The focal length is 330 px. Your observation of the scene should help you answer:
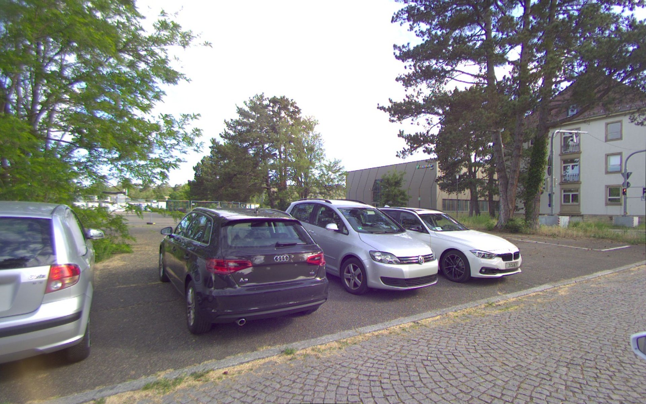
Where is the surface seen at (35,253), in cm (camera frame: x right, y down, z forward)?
(-244, 39, 279)

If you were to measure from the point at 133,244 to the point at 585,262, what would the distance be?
12.6 meters

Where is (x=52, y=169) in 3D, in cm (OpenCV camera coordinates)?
(-494, -61, 601)

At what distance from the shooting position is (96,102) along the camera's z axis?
717cm

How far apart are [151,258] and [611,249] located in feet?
48.5

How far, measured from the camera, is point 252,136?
48.3 meters

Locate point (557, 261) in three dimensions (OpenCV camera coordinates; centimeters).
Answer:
(639, 151, 913)

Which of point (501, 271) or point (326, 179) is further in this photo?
point (326, 179)

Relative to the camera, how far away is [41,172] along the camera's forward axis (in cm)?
587

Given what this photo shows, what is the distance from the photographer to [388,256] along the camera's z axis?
565 cm

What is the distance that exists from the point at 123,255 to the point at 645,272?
12746 mm

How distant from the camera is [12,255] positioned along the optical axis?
9.68 ft

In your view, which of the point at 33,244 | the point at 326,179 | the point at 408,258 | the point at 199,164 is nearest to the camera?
the point at 33,244

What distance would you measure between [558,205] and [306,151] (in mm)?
33597

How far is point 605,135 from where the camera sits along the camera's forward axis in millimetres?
38131

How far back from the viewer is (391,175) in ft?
164

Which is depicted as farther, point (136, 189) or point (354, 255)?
point (136, 189)

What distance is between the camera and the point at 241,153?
5230 centimetres

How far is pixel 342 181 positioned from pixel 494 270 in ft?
136

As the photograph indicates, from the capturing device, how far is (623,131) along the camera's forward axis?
120 ft

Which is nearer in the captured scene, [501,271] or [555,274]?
[501,271]

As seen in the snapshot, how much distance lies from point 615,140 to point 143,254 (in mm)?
47511

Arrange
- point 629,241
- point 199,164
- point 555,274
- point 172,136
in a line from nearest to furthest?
point 555,274
point 172,136
point 629,241
point 199,164
